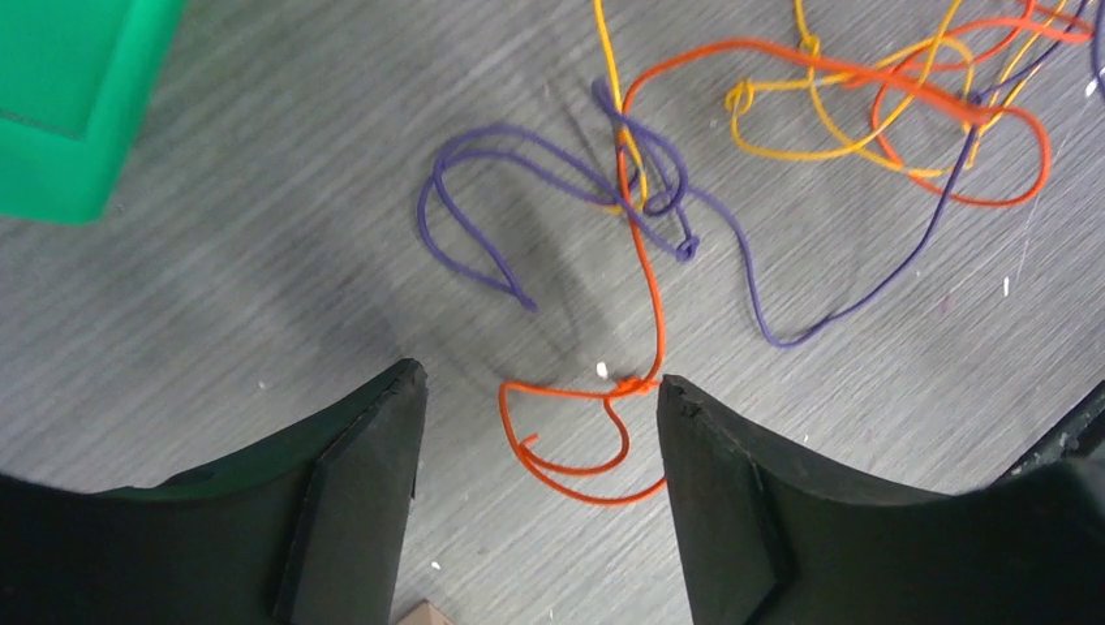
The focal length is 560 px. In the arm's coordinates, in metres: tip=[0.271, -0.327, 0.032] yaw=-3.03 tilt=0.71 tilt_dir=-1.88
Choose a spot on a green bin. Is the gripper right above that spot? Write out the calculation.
Green bin: pixel (82, 46)
Going straight down, the gripper lands at: (519, 361)
Gap right in the picture ≈ -0.082 m
Gap up in the picture ≈ 0.073 m
Picture right, in the arm's axes = (cos(yaw), sin(yaw)) = (cos(-3.03), sin(-3.03)) = (-0.994, -0.111)
Picture up, in the arm's axes = (-sin(yaw), cos(yaw)) = (0.111, -0.994)
Move = gap right × picture right + gap up × picture up = -0.082 × (-0.994, -0.111) + 0.073 × (0.111, -0.994) = (0.090, -0.063) m
Goal = tip + move = (0.271, -0.327) + (0.090, -0.063) = (0.361, -0.390) m
Length of the move = √(0.090² + (-0.063)²) = 0.110 m
Lined up (within 0.02 m)? 0.110 ≥ 0.02, so no
